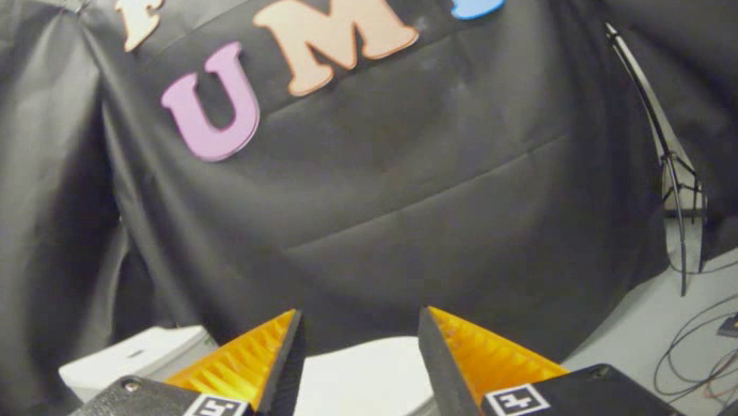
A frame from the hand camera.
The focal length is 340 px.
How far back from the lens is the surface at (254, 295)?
79.9 centimeters.
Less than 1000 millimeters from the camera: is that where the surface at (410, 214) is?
Yes.
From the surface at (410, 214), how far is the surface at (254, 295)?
44.3 centimeters.
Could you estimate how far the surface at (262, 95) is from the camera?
78.2 centimeters.
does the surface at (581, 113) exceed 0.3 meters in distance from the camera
Yes.
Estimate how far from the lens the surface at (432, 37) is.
71.1 centimeters.
